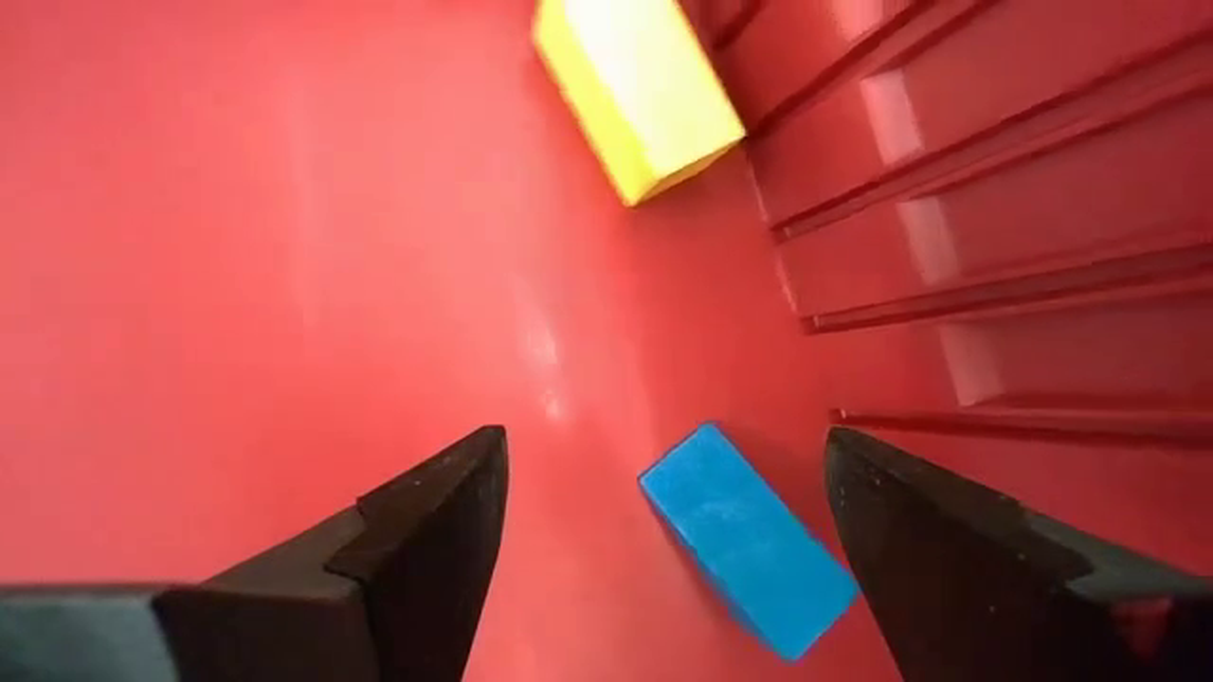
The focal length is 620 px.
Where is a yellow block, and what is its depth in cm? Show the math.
Position in the image: (620, 50)
Edge pixels: (572, 110), (698, 44)
Size in the image = √((698 - 572)² + (110 - 44)²) = 142 px
Real size ≈ 4.1 cm
Depth = focal length × real size / size in the image = 620 × 4.1 / 142 = 17.9 cm
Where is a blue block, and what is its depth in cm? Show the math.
Position in the image: (789, 590)
Edge pixels: (667, 455), (824, 630)
Size in the image = √((824 - 667)² + (630 - 455)²) = 235 px
Real size ≈ 6.5 cm
Depth = focal length × real size / size in the image = 620 × 6.5 / 235 = 17.1 cm
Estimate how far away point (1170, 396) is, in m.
0.113
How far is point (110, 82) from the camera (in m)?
0.154
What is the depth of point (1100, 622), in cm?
5.3
